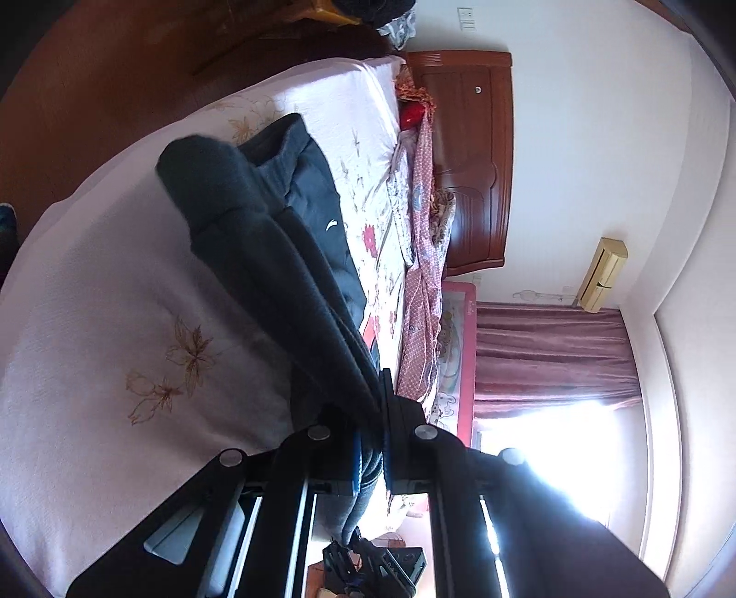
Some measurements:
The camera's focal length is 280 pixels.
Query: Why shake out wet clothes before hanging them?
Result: Shaking them out loosens creases, so they dry smoother.
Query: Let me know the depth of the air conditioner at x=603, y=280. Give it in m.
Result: 1.86
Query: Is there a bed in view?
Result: Yes, there is a bed.
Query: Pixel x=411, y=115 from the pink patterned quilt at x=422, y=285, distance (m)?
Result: 0.78
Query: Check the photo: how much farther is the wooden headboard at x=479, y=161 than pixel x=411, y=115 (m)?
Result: 0.56
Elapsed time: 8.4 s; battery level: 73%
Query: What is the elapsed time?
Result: The elapsed time is 8.4 s.
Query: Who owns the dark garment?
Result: I can't tell from the photo who owns it.
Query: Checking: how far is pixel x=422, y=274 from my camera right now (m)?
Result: 1.24
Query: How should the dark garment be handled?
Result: Grip the fabric firmly but gently, and lift it slowly so it doesn't snag or bunch up.
